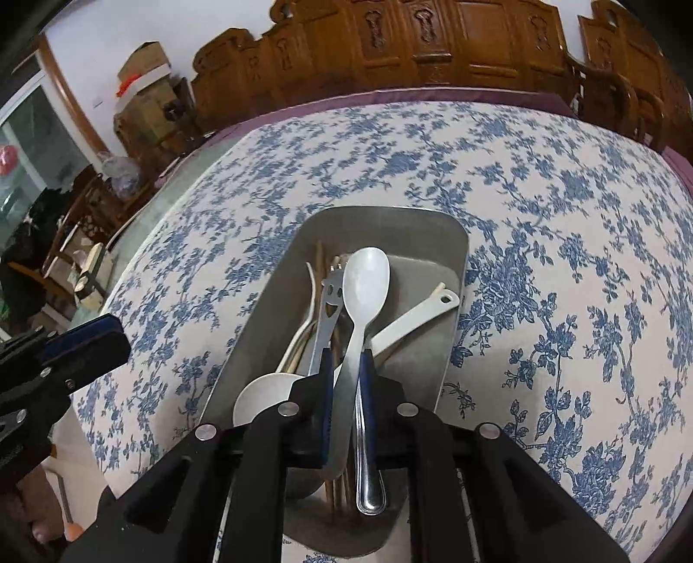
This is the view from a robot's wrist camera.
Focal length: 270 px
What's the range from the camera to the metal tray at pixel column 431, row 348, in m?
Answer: It's roughly 0.172 metres from the lens.
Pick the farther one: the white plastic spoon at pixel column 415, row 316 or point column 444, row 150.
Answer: My answer is point column 444, row 150.
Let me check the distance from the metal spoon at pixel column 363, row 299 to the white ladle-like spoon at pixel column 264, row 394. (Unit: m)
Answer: Best guess: 0.092 metres.
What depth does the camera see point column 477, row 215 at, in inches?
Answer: The camera is 8.9 inches from point column 477, row 215.
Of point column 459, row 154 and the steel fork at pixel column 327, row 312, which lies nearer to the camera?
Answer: Going with the steel fork at pixel column 327, row 312.
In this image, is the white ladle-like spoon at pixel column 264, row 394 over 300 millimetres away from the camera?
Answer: no
